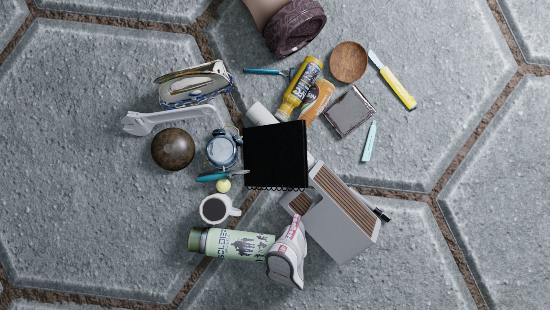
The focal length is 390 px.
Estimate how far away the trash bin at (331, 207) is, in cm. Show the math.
Edges: (308, 173), (376, 241)
Real span ~ 24.5 cm
Span in pixels = sqrt((376 - 308)**2 + (241 - 173)**2) = 96 px
Depth = focal length * real span / span in pixels = 390 * 24.5 / 96 = 99.5 cm
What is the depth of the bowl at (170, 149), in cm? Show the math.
Edges: (150, 149), (195, 149)
Real span ~ 12.2 cm
Span in pixels = 195 - 150 = 45 px
Depth = focal length * real span / span in pixels = 390 * 12.2 / 45 = 105.7 cm
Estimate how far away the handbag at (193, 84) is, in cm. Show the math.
Edges: (158, 97), (232, 76)
Real span ~ 19.4 cm
Span in pixels = sqrt((232 - 158)**2 + (97 - 76)**2) = 77 px
Depth = focal length * real span / span in pixels = 390 * 19.4 / 77 = 98.3 cm
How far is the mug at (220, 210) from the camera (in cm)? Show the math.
Edges: (199, 207), (241, 213)
Real span ~ 11.3 cm
Span in pixels = sqrt((241 - 199)**2 + (213 - 207)**2) = 42 px
Depth = focal length * real span / span in pixels = 390 * 11.3 / 42 = 104.9 cm
